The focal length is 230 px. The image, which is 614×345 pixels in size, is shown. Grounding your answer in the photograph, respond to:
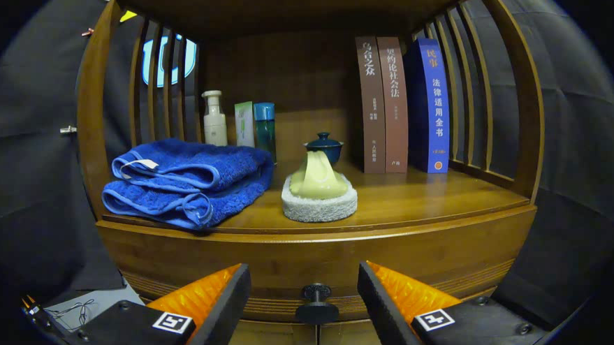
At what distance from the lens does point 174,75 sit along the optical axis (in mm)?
363

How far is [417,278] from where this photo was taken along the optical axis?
0.173 m

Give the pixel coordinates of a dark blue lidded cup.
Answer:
[324, 147]

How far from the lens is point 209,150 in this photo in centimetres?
29.3

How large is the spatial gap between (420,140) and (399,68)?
0.479 ft

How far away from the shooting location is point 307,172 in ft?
0.701

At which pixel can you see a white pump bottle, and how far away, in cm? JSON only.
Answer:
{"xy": [214, 119], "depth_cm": 39.9}

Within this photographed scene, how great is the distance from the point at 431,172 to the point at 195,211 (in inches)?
13.77

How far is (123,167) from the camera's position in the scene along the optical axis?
8.10 inches

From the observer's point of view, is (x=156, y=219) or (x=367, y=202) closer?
(x=156, y=219)

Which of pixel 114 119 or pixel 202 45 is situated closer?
pixel 202 45

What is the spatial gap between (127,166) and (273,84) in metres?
0.383

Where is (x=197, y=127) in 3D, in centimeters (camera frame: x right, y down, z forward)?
(-24.4, -11.7, 46.1)

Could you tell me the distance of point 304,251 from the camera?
0.560ft

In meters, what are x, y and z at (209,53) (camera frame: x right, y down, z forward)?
(-0.244, -0.346, 0.463)

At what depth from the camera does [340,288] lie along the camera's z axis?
0.176 meters

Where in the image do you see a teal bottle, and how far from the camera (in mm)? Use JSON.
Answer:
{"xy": [265, 126], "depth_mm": 405}

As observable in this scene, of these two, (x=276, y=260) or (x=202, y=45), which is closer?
(x=276, y=260)

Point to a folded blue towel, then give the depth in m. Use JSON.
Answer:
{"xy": [187, 178], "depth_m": 0.205}

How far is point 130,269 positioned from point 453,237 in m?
0.346

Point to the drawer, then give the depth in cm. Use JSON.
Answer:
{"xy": [317, 262], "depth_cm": 17.2}

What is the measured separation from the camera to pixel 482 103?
0.835 ft
